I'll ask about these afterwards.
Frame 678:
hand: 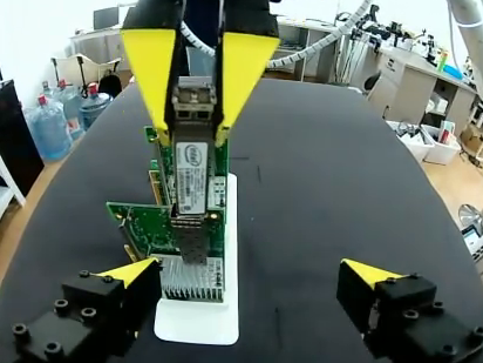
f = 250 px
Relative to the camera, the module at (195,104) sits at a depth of eighty-two millimetres.
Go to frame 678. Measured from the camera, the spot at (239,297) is two hundred thirty-one millimetres away.
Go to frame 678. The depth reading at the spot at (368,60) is one thousand eight hundred sixty-one millimetres.
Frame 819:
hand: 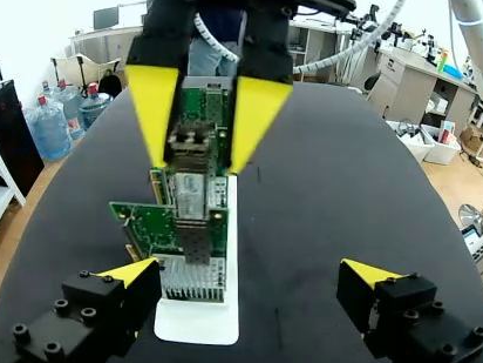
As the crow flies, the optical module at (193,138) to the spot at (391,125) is two thousand seventy-two millimetres.
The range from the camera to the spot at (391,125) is one thousand seven hundred millimetres.
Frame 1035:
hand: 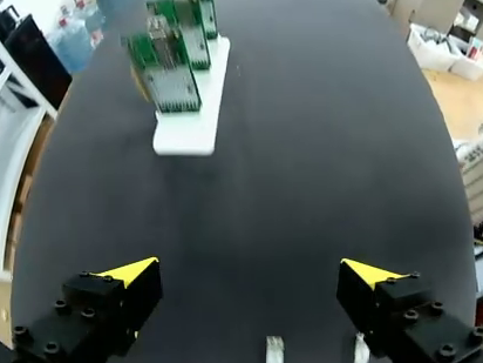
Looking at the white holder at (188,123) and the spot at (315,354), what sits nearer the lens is the spot at (315,354).
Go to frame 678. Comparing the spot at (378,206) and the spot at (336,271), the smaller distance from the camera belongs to the spot at (336,271).
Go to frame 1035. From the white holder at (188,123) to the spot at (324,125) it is one hundred eighty millimetres.
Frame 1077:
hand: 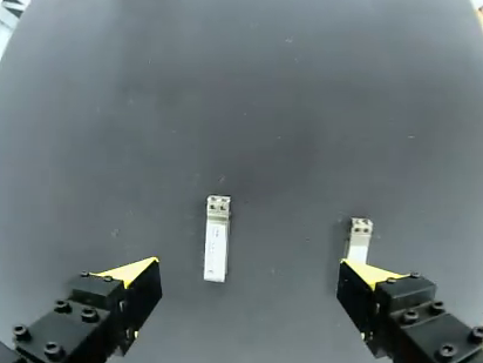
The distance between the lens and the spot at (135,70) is one hundred seventy-three millimetres.
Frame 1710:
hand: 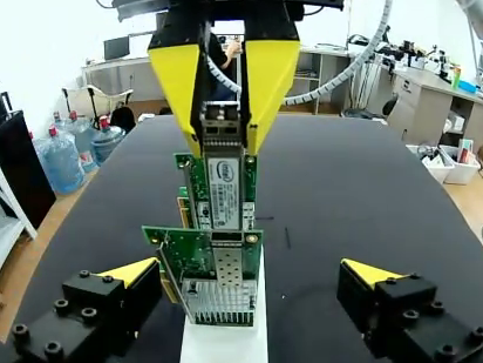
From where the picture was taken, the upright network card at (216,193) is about one hundred twenty millimetres away.
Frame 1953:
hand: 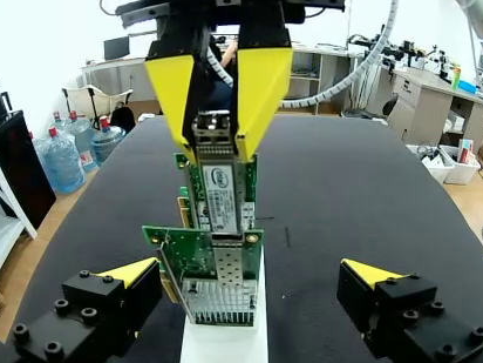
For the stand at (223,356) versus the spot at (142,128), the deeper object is the spot at (142,128).
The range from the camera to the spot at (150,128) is five hundred seventy-seven millimetres.
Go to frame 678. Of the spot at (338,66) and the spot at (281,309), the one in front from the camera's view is the spot at (281,309).
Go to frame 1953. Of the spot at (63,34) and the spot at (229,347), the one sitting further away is the spot at (63,34).
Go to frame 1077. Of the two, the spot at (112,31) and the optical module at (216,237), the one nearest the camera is the optical module at (216,237).
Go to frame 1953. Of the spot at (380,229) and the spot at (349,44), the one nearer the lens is the spot at (380,229).
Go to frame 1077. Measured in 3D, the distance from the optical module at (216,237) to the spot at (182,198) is thirty-five millimetres.
